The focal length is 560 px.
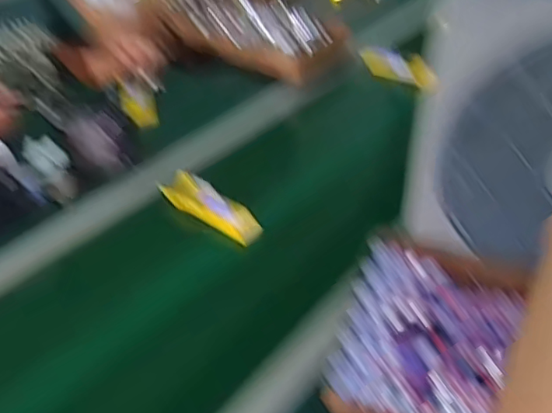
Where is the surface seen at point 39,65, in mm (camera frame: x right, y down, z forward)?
(-505, -304, 1248)

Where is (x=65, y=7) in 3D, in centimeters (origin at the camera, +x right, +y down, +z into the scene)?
(-46.5, -44.7, 129.2)

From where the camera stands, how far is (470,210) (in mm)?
629

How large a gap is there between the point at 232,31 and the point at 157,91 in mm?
249

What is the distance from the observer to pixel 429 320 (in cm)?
60.3

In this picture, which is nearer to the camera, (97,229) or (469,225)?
(469,225)

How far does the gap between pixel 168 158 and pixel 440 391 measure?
0.732 meters

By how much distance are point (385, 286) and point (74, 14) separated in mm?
1051

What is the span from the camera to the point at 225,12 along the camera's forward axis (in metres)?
1.418

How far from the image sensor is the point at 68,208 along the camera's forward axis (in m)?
0.990

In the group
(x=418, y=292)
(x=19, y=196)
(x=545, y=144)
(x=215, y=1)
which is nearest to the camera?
(x=545, y=144)

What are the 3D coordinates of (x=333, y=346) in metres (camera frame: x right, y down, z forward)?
(0.063, 0.149, 0.587)

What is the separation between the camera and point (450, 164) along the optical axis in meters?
0.612

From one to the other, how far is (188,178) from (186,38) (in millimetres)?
603

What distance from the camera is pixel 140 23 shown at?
1.621 meters

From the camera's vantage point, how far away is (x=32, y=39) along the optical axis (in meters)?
1.222

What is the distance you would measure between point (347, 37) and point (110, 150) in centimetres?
62.4

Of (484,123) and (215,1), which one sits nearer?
(484,123)

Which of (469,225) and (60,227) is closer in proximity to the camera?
(469,225)

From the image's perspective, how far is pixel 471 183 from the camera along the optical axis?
1.998ft

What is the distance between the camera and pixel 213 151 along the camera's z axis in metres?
1.127

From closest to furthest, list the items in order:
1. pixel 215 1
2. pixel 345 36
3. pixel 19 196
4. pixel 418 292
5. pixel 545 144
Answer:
pixel 545 144, pixel 418 292, pixel 19 196, pixel 345 36, pixel 215 1

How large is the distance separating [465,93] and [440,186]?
12.2cm
